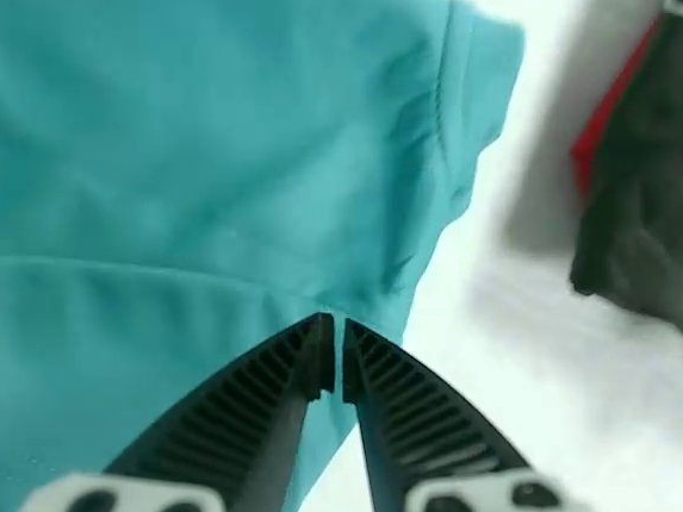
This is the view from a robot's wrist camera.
What depth would a depth sensor at the camera report for point 414,432, in cm? Round it. Tell me briefly. Answer: Roughly 9cm.
So is point 113,131 further from the camera than 8cm, would you say? Answer: Yes
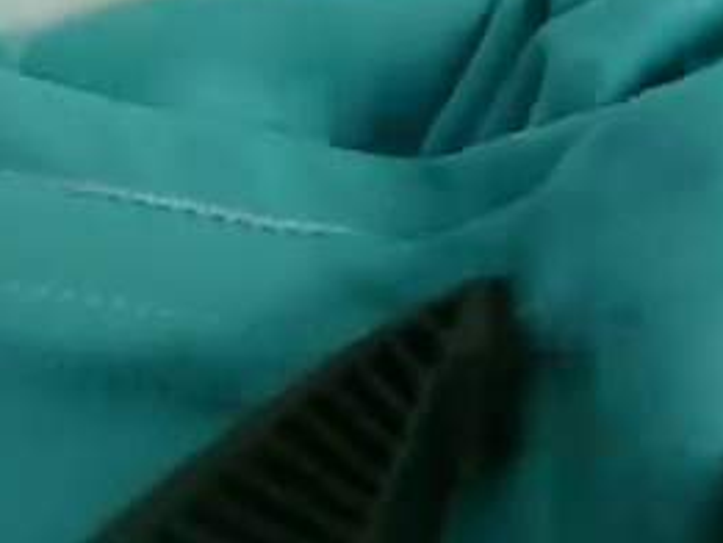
What depth would a depth sensor at the camera report for point 142,295, in cm? Round it. Tell me briefly. Answer: Roughly 14cm.
So is point 247,42 further from the camera than 10cm, would you say? Answer: Yes
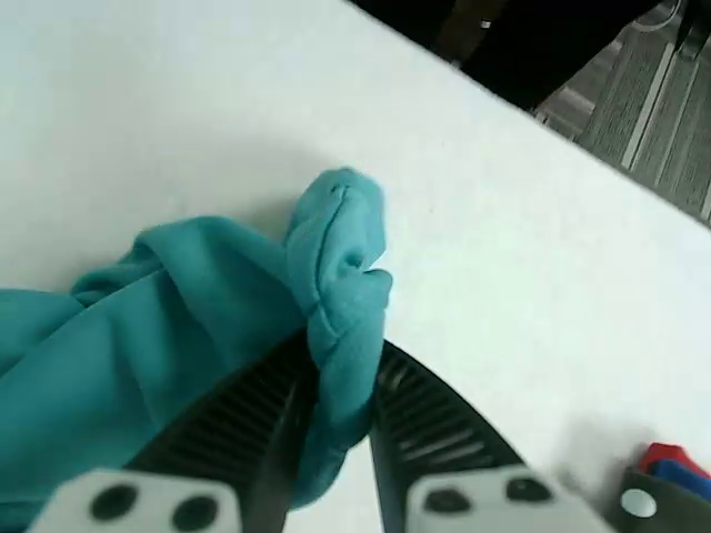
What depth would a depth sensor at the camera report for point 26,71, in cm? Round it. Tell me briefly. Answer: Roughly 22cm.
So is point 592,344 further from the camera than 50cm, would you say? Answer: No
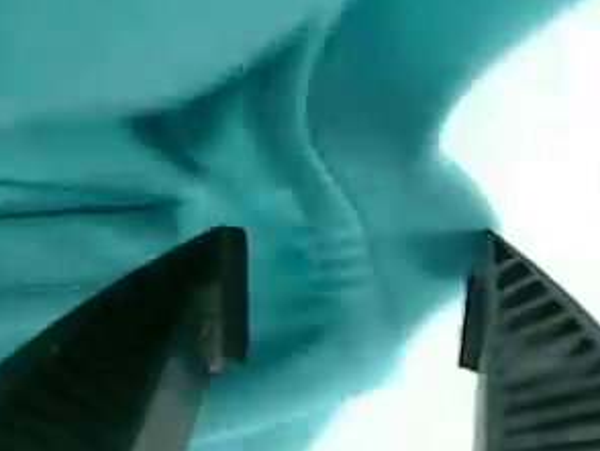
What depth would a depth sensor at the camera report for point 50,241, in cm? Round it. Tell me briefly. Answer: Roughly 13cm.
So is point 307,198 further from the camera than 20cm, would you say? Answer: No
